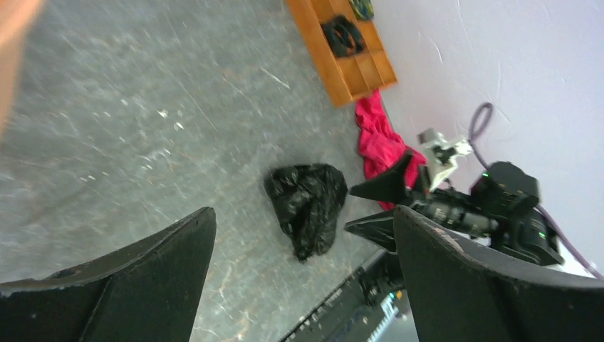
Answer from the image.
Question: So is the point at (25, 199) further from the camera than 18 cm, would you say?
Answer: yes

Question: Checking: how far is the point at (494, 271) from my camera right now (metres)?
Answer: approximately 0.070 m

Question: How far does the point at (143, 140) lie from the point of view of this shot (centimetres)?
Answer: approximately 37.4 cm

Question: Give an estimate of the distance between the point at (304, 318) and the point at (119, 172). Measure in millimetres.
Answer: approximately 335 mm

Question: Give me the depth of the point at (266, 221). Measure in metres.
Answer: approximately 0.472 m

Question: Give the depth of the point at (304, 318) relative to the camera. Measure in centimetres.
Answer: approximately 47.6 cm

